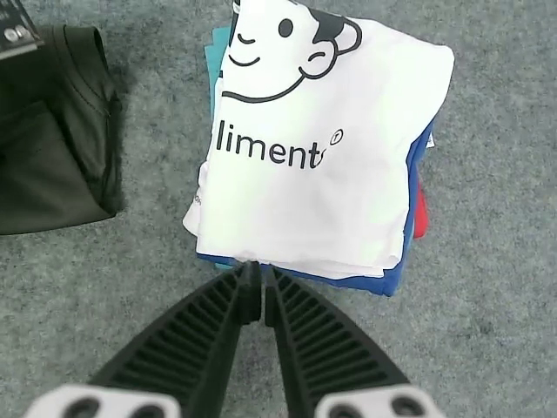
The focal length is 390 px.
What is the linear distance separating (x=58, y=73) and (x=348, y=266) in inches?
8.77

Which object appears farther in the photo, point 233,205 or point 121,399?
point 233,205

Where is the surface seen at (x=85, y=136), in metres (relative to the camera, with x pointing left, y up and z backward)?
(0.129, 0.047, -0.268)

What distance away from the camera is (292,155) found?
0.824ft

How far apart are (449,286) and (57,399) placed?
0.319 m

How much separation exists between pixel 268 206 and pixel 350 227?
0.169ft

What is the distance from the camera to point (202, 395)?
8.0 centimetres

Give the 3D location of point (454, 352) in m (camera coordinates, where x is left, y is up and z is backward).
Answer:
(-0.145, -0.118, -0.320)

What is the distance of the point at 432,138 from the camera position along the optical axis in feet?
1.087

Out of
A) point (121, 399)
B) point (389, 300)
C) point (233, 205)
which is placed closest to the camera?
point (121, 399)

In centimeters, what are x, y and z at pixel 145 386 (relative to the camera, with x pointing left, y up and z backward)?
(2.6, -3.6, -7.9)

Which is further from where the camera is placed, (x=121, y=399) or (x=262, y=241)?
(x=262, y=241)

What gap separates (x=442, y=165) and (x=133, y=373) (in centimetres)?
32.3

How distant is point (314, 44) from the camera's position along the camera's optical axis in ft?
0.794

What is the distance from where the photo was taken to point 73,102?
262 mm

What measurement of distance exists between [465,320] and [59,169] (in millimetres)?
330

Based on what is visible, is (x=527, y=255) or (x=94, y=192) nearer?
(x=94, y=192)

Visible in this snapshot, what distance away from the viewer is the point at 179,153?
0.958 feet

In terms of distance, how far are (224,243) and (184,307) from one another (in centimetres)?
13.4

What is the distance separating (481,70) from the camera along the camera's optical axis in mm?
365

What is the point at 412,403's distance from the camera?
71 mm

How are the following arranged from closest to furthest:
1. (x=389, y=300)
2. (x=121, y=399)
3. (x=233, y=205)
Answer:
(x=121, y=399), (x=233, y=205), (x=389, y=300)

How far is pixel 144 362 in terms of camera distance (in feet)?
0.273
